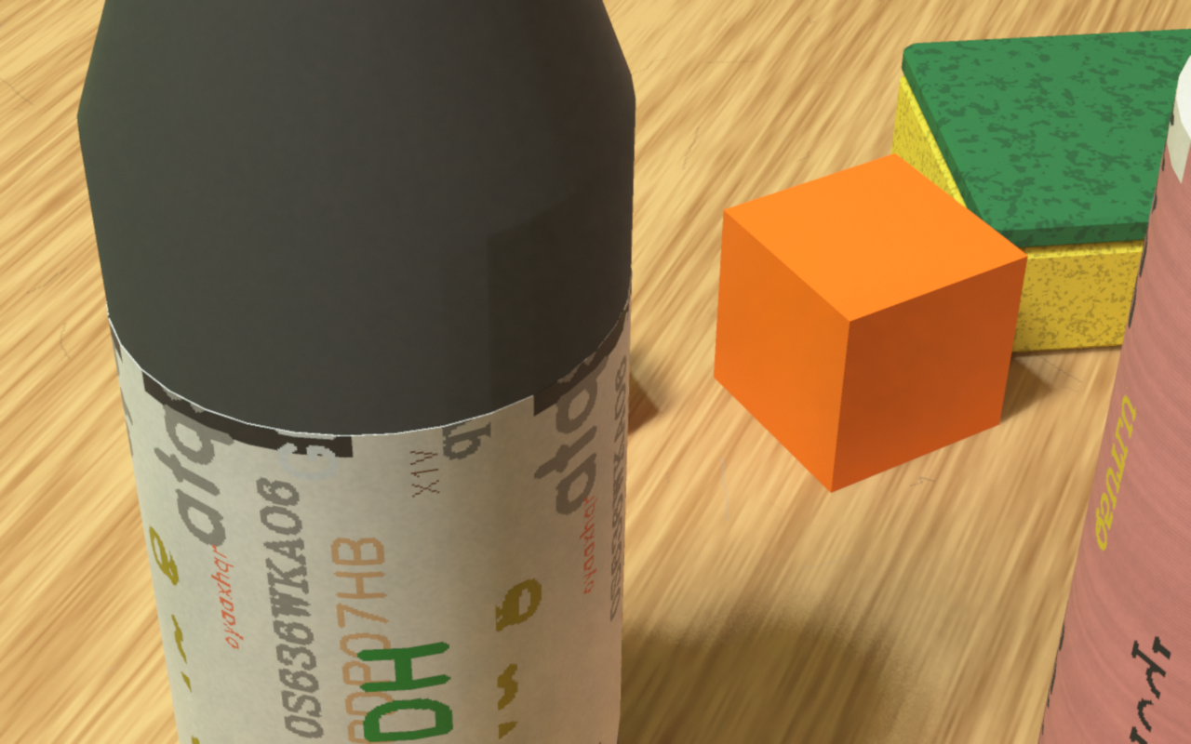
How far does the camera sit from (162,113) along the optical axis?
8.00 inches

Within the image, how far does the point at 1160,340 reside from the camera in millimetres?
254

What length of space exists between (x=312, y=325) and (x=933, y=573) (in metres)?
0.186

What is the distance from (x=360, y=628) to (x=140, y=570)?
142 mm

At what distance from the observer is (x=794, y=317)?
37.5 cm

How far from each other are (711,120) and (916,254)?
0.121m

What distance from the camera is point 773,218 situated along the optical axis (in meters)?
0.383

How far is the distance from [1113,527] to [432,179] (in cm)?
11.8

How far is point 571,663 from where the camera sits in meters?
0.253

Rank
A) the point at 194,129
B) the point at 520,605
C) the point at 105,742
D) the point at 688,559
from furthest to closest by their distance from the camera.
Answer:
the point at 688,559, the point at 105,742, the point at 520,605, the point at 194,129

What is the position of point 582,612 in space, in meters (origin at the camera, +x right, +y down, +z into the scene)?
(-0.002, 0.029, 0.250)

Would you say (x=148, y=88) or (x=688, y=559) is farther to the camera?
(x=688, y=559)

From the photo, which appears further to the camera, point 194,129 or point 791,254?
point 791,254

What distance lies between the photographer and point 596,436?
23.6cm

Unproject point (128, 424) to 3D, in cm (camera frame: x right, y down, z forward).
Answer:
(-5.4, 0.6, 23.9)

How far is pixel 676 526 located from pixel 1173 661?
122mm

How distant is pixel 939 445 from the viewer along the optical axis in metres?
0.392

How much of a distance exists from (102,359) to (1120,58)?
0.222 meters

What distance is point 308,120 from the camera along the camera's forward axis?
0.649 ft

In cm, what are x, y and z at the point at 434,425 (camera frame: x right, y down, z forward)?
(-1.7, 0.6, 21.7)

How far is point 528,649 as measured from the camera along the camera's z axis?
9.63 inches

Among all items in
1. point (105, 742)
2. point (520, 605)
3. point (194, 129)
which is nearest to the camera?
point (194, 129)
